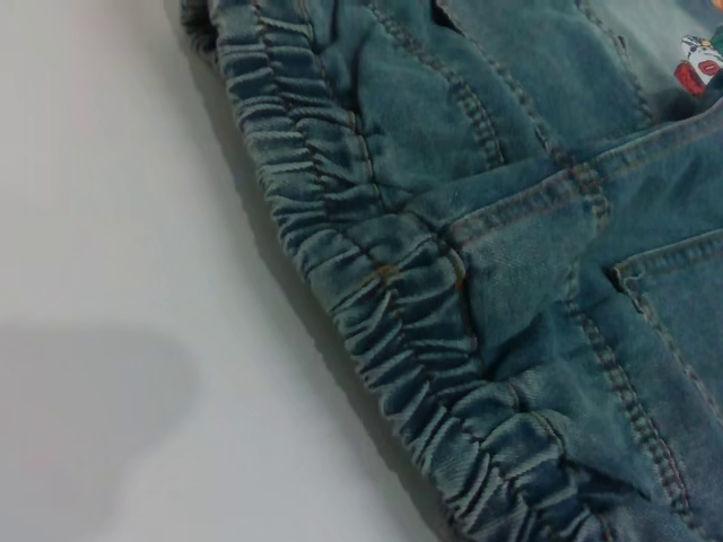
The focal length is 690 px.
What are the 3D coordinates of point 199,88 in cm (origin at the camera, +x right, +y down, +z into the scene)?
(-7.5, -9.0, 33.6)

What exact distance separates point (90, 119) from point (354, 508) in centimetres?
20.0

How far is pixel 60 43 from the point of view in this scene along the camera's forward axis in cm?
31.6

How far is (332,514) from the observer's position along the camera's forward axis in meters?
0.255

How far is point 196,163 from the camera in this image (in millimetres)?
318

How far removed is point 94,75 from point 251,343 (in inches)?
5.77

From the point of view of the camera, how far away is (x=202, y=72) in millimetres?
341

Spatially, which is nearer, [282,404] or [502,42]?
[282,404]

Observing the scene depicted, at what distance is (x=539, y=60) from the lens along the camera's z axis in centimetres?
39.8

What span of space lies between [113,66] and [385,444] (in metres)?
0.212

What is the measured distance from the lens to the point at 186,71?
338mm

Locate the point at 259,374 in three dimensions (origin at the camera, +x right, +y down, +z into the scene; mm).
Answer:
(-38, 40, 272)

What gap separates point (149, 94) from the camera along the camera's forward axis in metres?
0.324

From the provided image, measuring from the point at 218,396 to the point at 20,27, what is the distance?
0.192 meters

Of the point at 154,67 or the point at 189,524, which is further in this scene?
the point at 154,67

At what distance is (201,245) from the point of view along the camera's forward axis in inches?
11.71

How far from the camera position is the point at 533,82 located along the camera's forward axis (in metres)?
0.386

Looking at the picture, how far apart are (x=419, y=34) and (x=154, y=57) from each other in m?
0.141

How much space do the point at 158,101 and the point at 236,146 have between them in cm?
4.1

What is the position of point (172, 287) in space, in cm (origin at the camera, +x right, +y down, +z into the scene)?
(-7.4, 0.5, 27.8)
